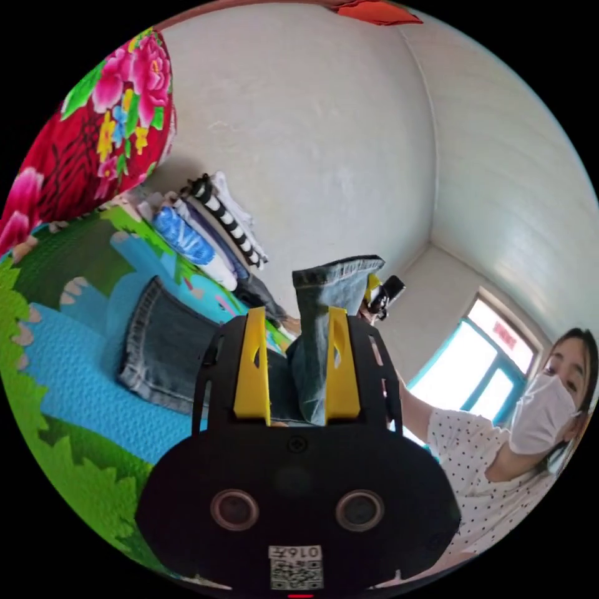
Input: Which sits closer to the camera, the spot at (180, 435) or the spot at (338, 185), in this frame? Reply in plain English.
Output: Going with the spot at (180, 435).
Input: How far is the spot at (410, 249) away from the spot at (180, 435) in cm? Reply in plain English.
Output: 279.4 centimeters
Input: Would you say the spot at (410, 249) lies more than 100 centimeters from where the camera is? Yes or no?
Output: Yes.
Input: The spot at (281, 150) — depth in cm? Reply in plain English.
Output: That's 71.5 centimeters.
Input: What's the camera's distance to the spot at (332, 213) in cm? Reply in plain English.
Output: The spot at (332, 213) sits about 115.6 centimeters away.
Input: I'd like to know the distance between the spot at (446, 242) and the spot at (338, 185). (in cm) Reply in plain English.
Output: ~232.2 centimeters
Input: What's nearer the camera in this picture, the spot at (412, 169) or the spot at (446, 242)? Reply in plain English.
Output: The spot at (412, 169) is in front.
